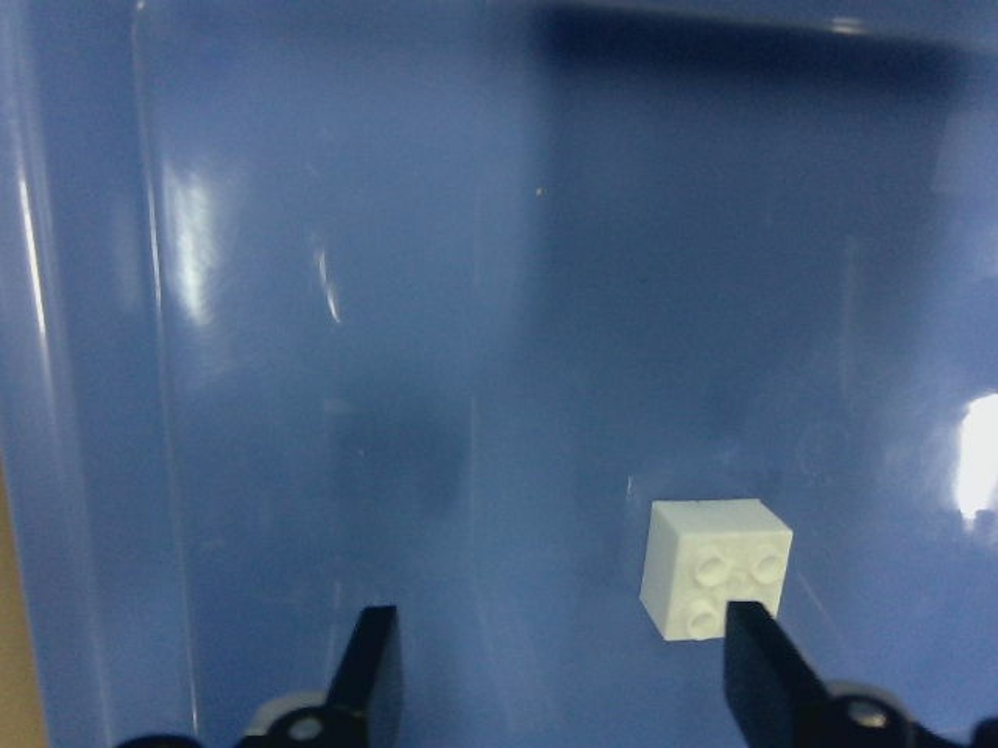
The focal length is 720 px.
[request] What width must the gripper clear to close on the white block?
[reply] Best guess: 3.7 cm.
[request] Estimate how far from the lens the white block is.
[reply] 18.5 cm, roughly.
